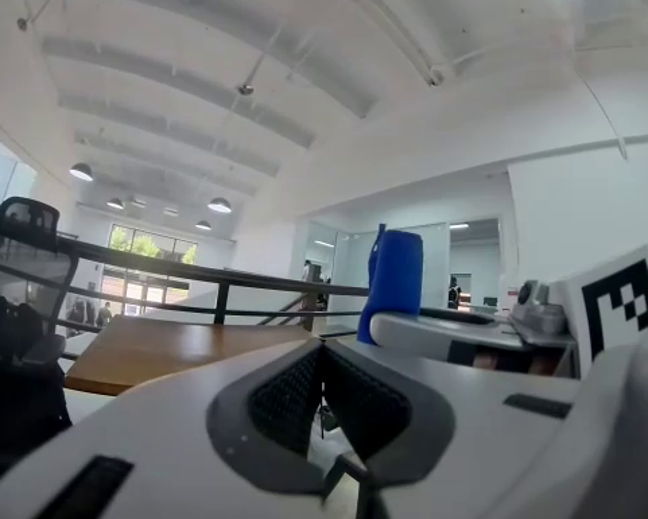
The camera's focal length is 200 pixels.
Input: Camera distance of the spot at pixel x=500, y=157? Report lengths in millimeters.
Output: The spot at pixel x=500, y=157 sits 1279 millimeters from the camera.
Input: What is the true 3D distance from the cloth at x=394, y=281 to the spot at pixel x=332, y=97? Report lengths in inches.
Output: The distance separating the cloth at x=394, y=281 and the spot at pixel x=332, y=97 is roughly 119.9 inches.
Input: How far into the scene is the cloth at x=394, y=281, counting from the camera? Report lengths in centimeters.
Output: From where the picture was taken, the cloth at x=394, y=281 is about 14.9 centimeters away.
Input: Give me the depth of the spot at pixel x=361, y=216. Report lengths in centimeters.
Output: The distance between the lens and the spot at pixel x=361, y=216 is 492.5 centimeters.
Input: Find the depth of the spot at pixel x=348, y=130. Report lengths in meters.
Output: Seen from the camera, the spot at pixel x=348, y=130 lies at a depth of 2.893 meters.
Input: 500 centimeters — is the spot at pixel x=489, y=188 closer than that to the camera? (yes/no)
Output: yes
